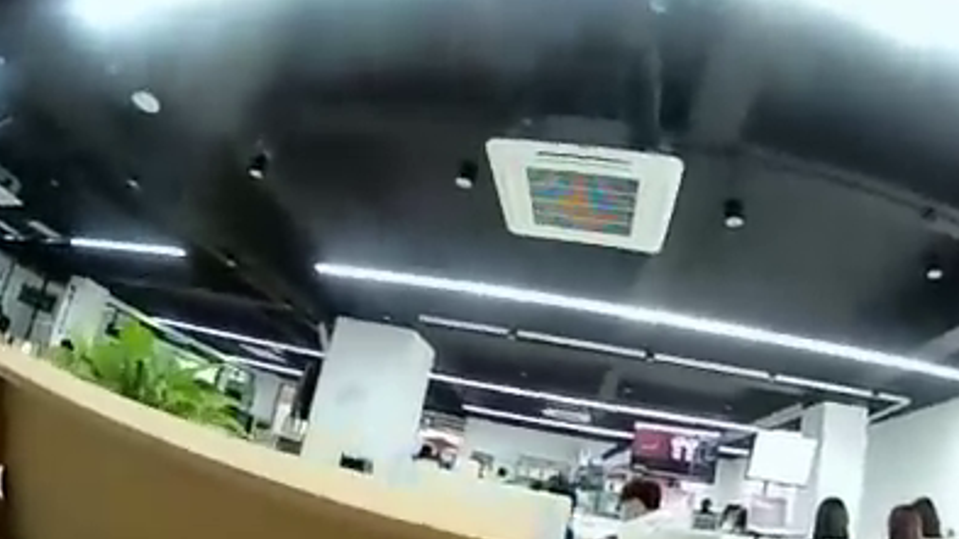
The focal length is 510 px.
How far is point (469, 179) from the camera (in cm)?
289.1
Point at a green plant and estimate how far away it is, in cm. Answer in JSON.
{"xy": [128, 362], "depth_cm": 59.9}
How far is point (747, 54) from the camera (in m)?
1.770
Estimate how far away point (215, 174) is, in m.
3.182
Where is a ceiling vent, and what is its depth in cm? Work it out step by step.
Location: (599, 196)
Edges: (496, 181), (673, 205)
Span in pixels = √((673 − 496)² + (205 − 181)²) = 179 px
Actual span ≈ 94.3 cm
Depth = focal length × actual span ÷ span in pixels = 510 × 94.3 ÷ 179 = 268.7 cm
